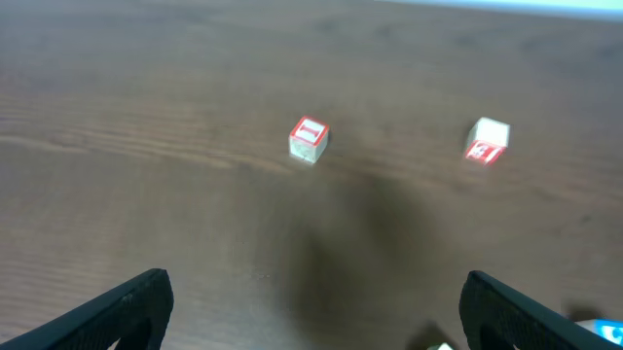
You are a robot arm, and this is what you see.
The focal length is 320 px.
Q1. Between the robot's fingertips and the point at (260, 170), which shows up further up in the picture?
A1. the point at (260, 170)

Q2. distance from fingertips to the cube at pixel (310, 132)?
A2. 8.9 inches

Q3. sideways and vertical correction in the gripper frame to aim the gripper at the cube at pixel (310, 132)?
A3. left: 0.1 inches, down: 1.0 inches

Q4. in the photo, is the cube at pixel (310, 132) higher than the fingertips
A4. yes

